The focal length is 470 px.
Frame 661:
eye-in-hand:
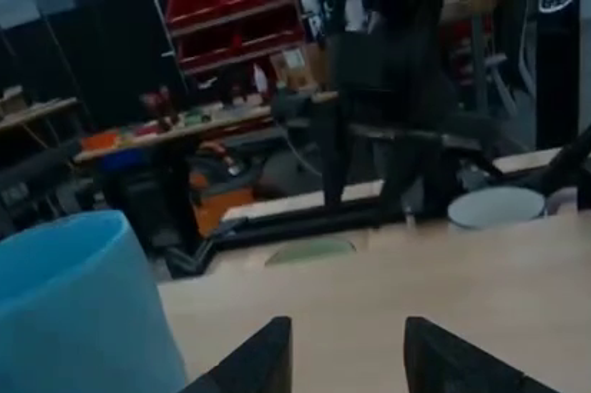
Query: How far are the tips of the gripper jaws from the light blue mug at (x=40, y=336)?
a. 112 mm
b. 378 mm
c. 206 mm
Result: a
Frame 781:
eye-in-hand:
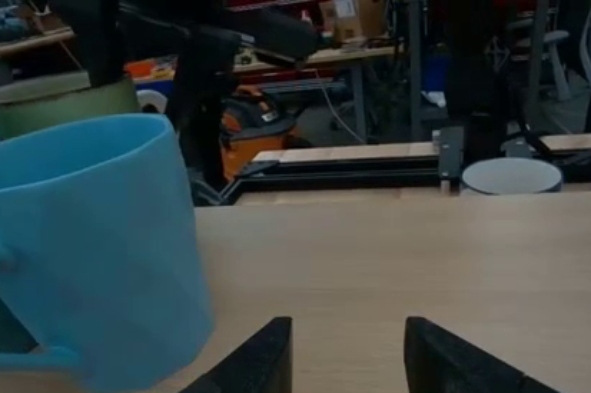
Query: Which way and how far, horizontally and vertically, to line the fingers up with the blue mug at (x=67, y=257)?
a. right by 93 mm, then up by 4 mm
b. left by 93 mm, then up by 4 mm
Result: b
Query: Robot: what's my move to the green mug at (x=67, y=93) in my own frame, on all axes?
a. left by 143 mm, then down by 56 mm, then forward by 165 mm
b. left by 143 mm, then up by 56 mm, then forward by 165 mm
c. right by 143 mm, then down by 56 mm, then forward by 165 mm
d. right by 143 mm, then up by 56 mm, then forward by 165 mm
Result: b
